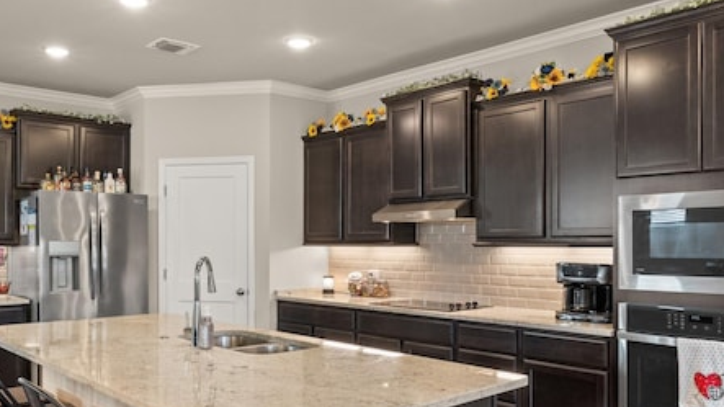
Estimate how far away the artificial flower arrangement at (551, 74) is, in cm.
407.0
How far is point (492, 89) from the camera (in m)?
4.39
